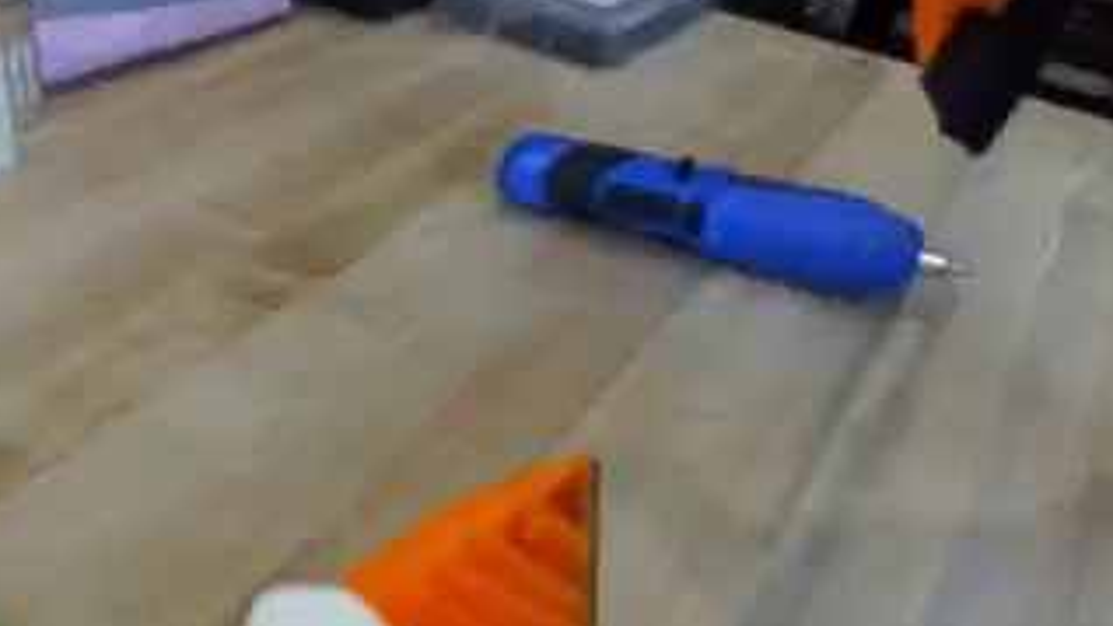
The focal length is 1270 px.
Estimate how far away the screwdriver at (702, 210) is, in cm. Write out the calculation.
Physical size ≈ 23.3 cm
Edges: (501, 160), (952, 273)
Size in pixels = √((952 - 501)² + (273 - 160)²) = 465 px
Depth = focal length × physical size / size in pixels = 1270 × 23.3 / 465 = 63.6 cm
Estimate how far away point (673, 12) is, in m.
0.88
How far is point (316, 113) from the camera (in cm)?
70.8
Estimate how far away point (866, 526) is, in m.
0.46
